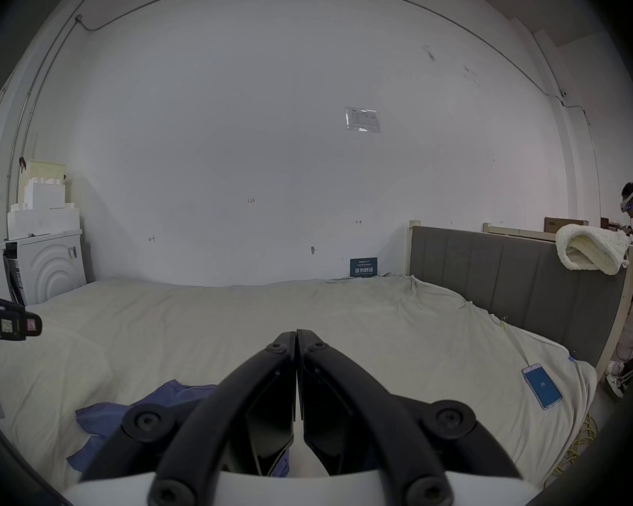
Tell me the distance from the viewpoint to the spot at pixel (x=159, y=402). roughly 28.5 cm
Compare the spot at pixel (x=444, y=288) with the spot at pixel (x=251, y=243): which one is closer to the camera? the spot at pixel (x=444, y=288)
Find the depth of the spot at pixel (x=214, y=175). roughly 103.4 cm
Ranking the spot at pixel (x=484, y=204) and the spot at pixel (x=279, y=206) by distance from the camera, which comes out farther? the spot at pixel (x=484, y=204)
